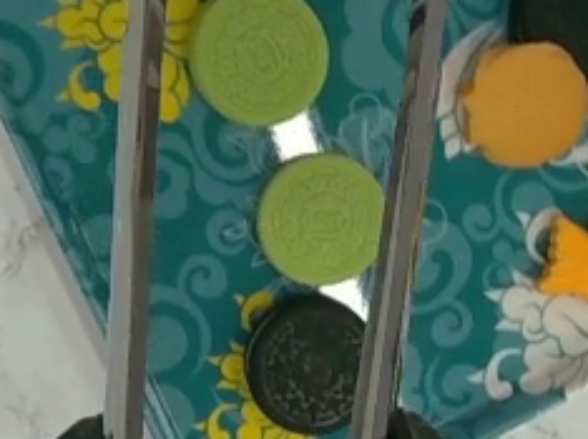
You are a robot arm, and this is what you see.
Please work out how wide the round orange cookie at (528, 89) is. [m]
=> 0.039
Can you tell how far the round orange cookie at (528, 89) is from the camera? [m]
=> 0.320
